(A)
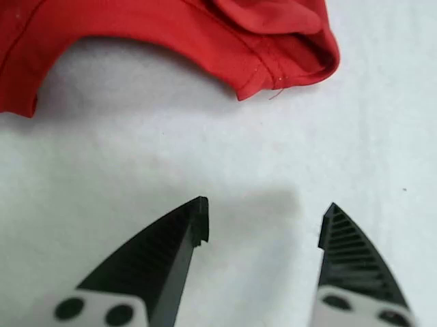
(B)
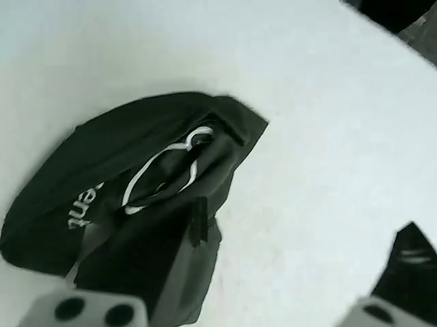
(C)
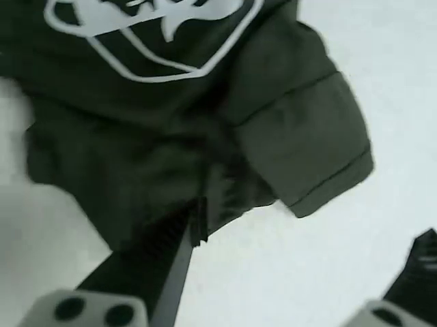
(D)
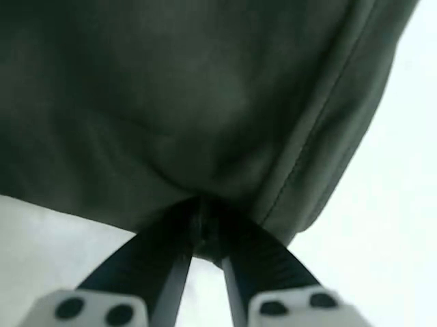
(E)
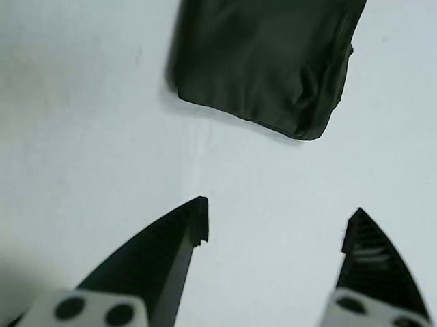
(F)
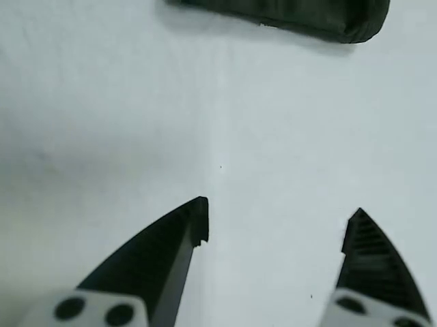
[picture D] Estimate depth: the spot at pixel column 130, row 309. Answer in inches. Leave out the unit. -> 2.9
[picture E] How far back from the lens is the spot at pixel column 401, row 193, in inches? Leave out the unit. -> 14.2
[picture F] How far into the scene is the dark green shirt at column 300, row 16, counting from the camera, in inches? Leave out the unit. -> 8.5
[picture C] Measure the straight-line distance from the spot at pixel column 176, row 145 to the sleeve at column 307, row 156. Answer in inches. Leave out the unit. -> 3.5
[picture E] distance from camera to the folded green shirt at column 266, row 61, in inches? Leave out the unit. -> 11.4
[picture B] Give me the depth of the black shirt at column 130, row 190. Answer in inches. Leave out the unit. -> 10.8
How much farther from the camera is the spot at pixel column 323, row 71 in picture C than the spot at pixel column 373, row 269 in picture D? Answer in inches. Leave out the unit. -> 2.6
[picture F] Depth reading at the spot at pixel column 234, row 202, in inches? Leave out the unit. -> 8.4
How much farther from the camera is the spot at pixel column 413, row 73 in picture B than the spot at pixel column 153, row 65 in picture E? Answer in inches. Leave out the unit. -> 2.0
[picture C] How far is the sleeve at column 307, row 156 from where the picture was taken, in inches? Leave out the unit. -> 8.2
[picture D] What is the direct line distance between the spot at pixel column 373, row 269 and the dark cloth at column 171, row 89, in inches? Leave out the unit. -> 4.8
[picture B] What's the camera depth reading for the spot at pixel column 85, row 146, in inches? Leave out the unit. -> 10.6
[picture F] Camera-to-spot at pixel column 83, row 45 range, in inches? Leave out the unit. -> 7.7
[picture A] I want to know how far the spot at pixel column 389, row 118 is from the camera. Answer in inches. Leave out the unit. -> 5.4
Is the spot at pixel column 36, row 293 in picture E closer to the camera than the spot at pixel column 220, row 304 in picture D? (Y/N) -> N
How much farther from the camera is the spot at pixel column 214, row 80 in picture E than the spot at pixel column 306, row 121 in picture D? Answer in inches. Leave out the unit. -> 5.7
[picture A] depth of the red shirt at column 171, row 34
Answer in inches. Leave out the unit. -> 5.3
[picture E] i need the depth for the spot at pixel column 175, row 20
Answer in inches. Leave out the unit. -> 11.5
